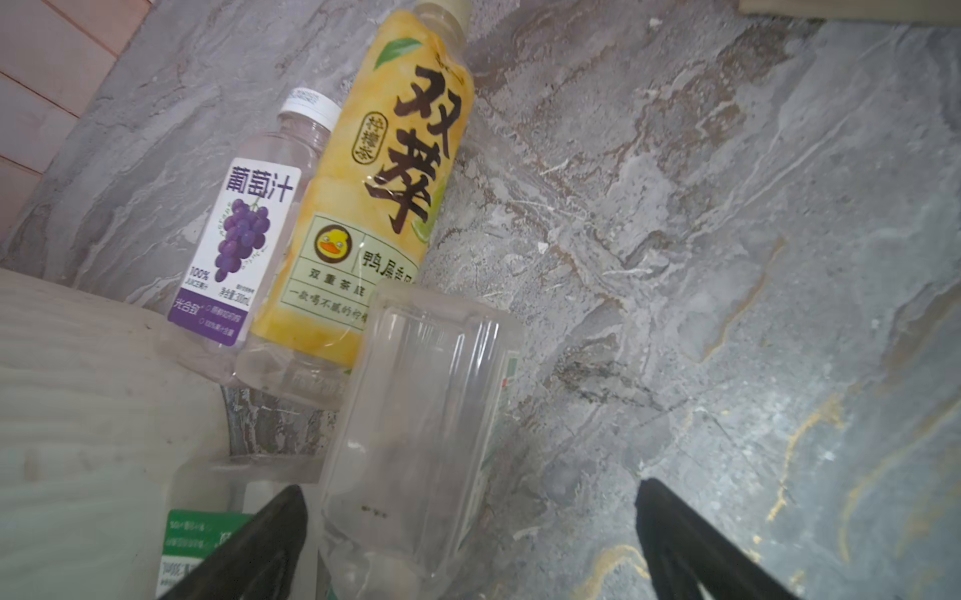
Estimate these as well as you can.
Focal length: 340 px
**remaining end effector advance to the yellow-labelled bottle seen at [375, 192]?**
9.1 centimeters

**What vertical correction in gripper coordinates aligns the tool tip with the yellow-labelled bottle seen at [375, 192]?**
6.5 centimeters up

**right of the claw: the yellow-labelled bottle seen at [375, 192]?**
no

